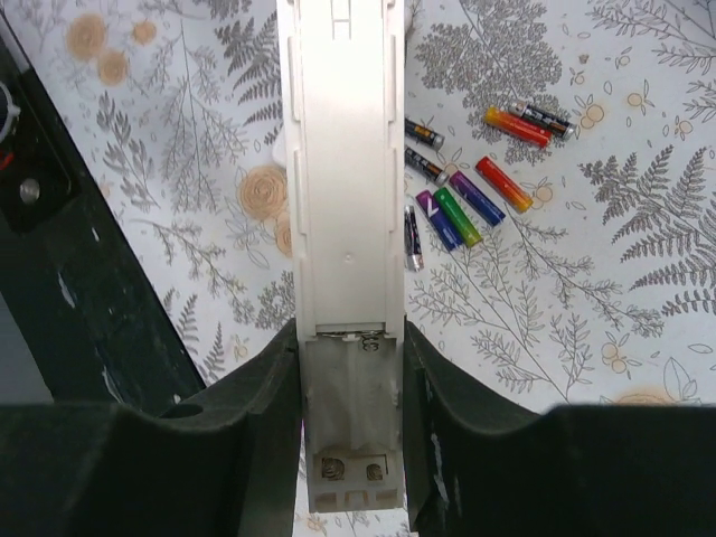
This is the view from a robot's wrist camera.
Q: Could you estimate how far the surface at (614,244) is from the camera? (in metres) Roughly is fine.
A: The surface at (614,244) sits about 0.27 metres away.
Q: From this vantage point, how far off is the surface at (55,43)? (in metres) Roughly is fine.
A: Around 0.37 metres.
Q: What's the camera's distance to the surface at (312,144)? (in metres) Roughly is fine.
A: About 0.10 metres from the camera.
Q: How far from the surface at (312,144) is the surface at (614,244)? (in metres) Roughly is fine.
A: About 0.24 metres apart.
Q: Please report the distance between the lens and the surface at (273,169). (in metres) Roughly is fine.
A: I'd say 0.32 metres.
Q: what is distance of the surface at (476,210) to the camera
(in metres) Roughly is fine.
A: It's 0.29 metres away.
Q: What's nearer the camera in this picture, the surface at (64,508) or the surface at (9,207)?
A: The nearer one is the surface at (64,508).
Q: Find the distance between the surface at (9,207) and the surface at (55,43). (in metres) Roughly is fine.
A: Roughly 0.15 metres.
